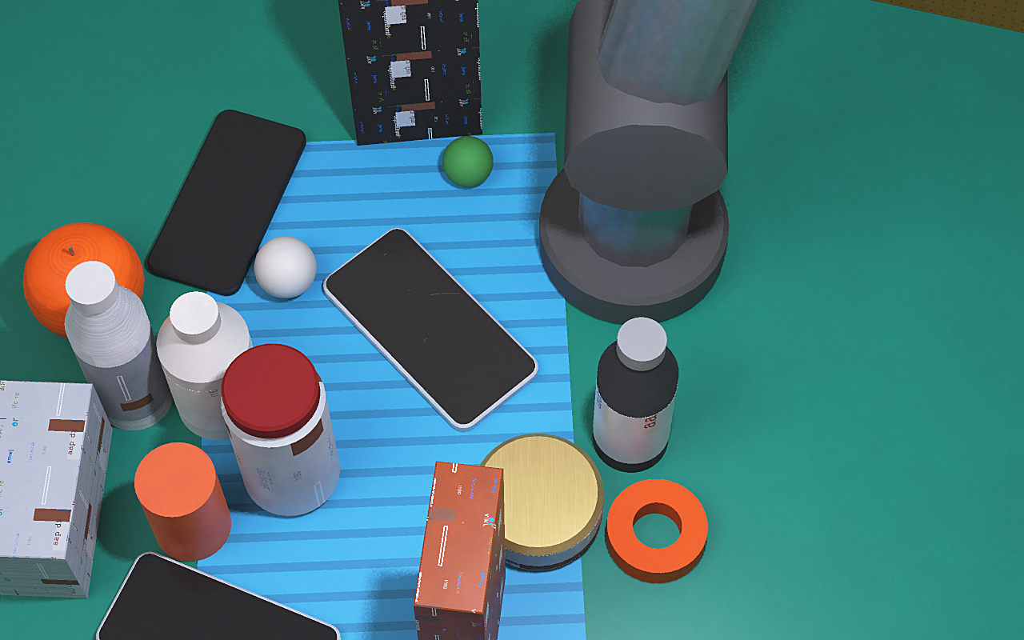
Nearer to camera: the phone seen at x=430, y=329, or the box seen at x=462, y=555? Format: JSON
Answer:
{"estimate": "box"}
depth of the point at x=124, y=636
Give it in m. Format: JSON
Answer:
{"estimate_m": 1.25}
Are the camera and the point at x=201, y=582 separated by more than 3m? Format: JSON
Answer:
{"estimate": false}
